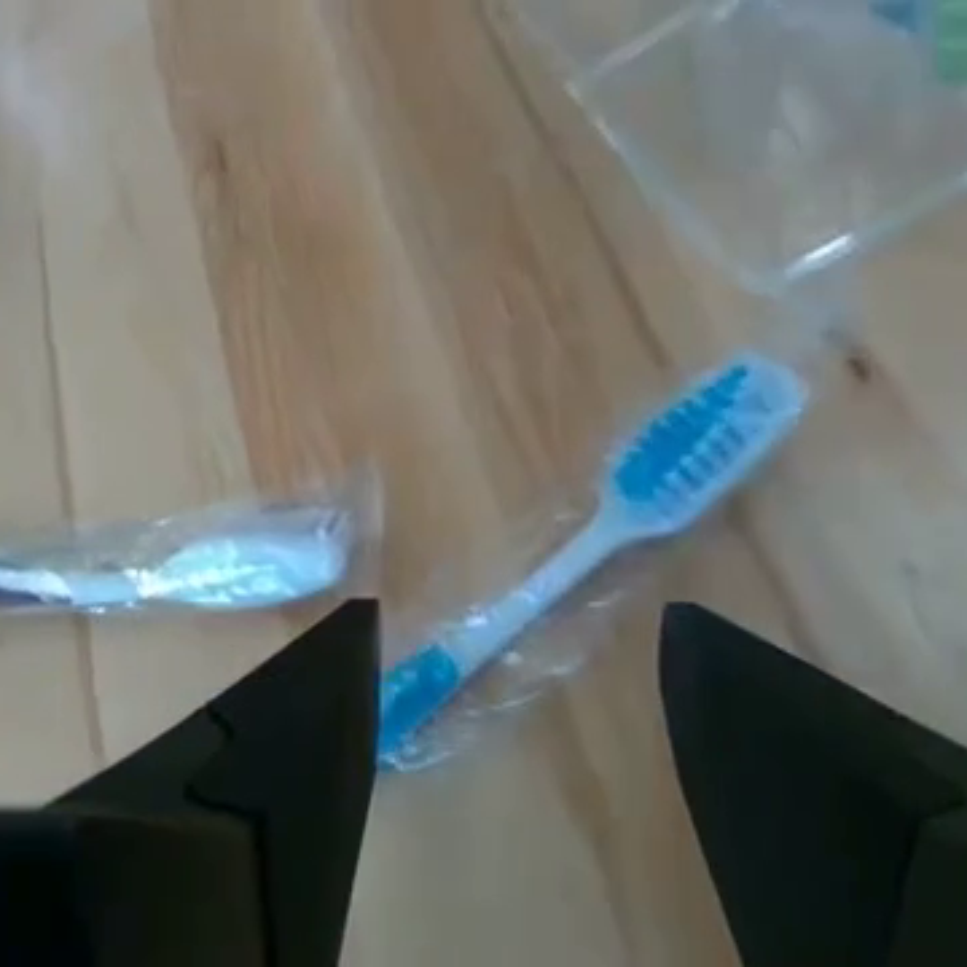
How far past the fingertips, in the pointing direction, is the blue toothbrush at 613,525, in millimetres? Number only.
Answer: 26
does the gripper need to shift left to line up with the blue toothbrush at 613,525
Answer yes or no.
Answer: no
